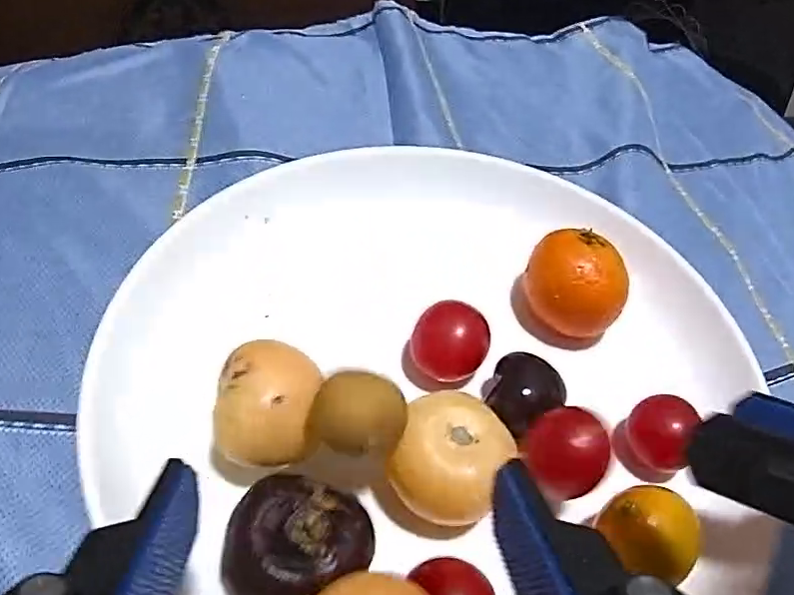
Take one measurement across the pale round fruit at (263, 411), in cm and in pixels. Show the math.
Actual span ≈ 3.9 cm
Endpoints: (254, 465), (277, 341)
Span in pixels = √((277 − 254)² + (465 − 341)²) = 126 px
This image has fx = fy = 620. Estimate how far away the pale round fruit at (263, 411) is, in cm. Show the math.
Depth = focal length × actual span ÷ span in pixels = 620 × 3.9 ÷ 126 = 19.2 cm
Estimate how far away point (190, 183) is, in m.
0.309
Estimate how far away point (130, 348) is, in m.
0.205
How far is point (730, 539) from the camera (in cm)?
17.8
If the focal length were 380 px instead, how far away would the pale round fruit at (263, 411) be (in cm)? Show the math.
Depth = focal length × actual span ÷ span in pixels = 380 × 3.9 ÷ 126 = 11.8 cm
